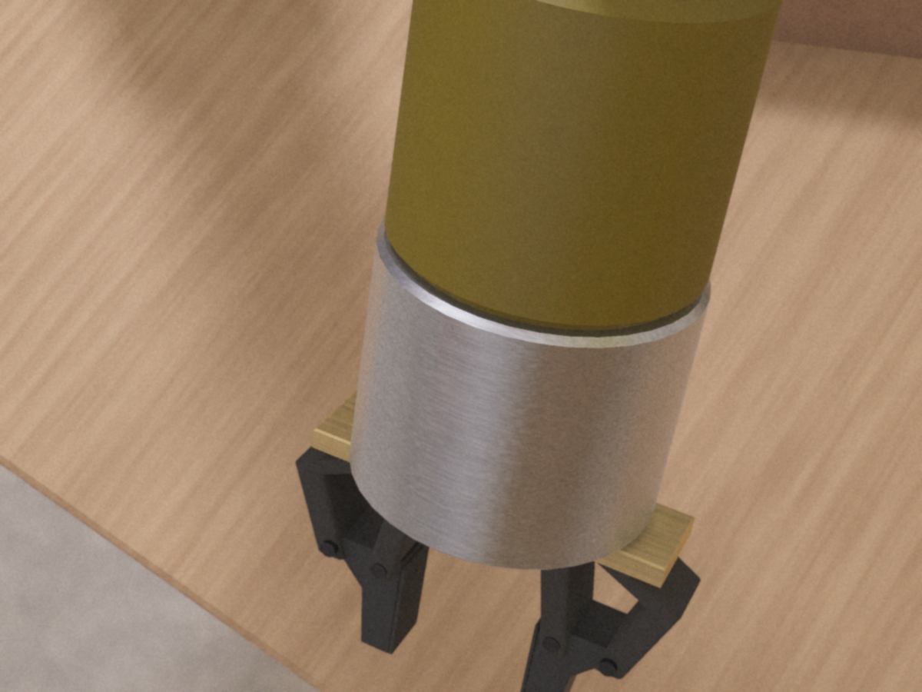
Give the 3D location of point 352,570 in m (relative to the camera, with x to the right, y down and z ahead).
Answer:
(-0.029, 0.059, 0.389)

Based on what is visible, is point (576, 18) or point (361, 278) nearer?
point (576, 18)

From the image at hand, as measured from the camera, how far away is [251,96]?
1.941 feet

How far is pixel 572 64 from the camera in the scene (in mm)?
271

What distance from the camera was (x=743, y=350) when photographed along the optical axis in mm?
557

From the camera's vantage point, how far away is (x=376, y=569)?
0.381m

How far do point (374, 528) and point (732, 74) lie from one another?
16.6 cm

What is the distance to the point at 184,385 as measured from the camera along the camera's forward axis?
552 millimetres

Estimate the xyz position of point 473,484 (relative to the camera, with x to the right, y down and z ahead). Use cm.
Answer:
(0.3, 3.0, 32.0)

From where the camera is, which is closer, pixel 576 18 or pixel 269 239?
pixel 576 18

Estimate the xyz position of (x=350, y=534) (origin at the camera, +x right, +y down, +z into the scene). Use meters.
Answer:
(-0.029, 0.049, 0.387)

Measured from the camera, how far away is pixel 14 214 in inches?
22.62

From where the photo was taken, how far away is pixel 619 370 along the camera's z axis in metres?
0.307

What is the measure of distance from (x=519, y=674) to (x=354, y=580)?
2.65 inches

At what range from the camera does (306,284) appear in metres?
0.565

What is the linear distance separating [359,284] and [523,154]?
11.35 inches

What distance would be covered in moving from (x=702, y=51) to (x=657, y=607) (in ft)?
0.455

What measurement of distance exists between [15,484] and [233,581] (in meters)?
0.973

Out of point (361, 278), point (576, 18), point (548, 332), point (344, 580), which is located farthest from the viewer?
point (361, 278)

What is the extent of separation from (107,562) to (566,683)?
110.4 cm

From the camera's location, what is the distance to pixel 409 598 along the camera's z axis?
15.50 inches

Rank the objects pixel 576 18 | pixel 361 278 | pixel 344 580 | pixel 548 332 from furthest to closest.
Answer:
1. pixel 361 278
2. pixel 344 580
3. pixel 548 332
4. pixel 576 18

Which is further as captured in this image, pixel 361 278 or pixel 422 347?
pixel 361 278
